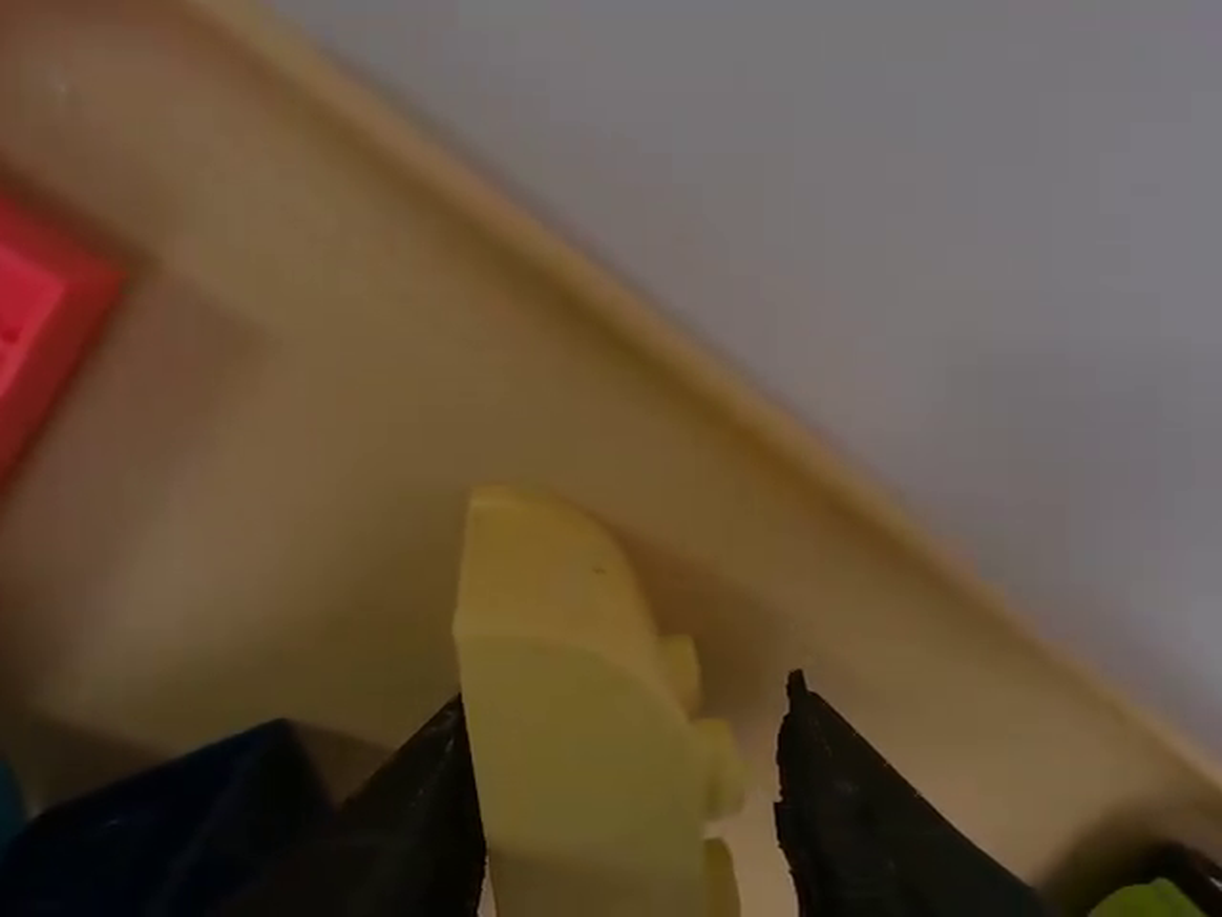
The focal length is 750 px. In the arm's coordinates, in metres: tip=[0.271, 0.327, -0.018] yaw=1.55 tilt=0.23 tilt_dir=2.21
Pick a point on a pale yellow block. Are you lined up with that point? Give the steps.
Pale yellow block: pixel (575, 734)
Spot straight below the gripper: (631, 736)
Offset right in the picture ≈ -0.009 m
Offset up in the picture ≈ 0.017 m
Picture right, in the arm's axes = (cos(yaw), sin(yaw)) = (cos(1.55), sin(1.55)) = (0.021, 1.000)
Picture up, in the arm's axes = (-sin(yaw), cos(yaw)) = (-1.000, 0.021)
Move = offset right * picture right + offset up * picture up = -0.009 * (0.021, 1.000) + 0.017 * (-1.000, 0.021) = (-0.017, -0.009) m
Target = tip + move = (0.271, 0.327) + (-0.017, -0.009) = (0.254, 0.318) m
Distance to move = sqrt((-0.017)^2 + (-0.009)^2) = 0.019 m
Lined up (within 0.02 m)? 0.019 < 0.02, so yes
